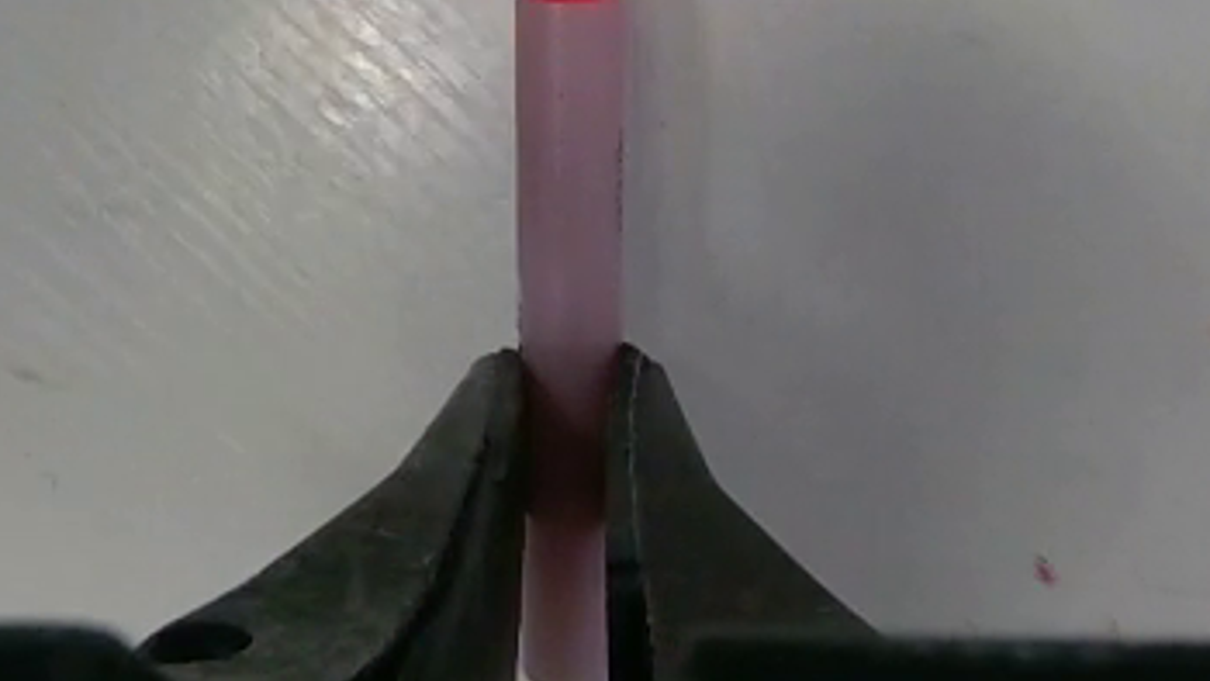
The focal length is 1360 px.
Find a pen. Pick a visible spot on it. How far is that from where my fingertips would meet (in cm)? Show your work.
Where the fingertips would meet: at (569, 393), depth ≈ 14.9 cm
Pen: at (572, 50), depth ≈ 13.3 cm
Ahead = object depth - fingertip depth = 13.3 - 14.9 = -1.6 cm
Right of the fingertips ≈ 0.1 cm
Down from the fingertips ≈ -3.5 cm
Distance = √(ahead² + right² + down²) = √((-1.6)² + 0.1² + (-3.5)²) = 3.8 cm
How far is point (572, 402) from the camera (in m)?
0.131
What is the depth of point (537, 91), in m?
0.135
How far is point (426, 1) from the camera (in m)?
0.159
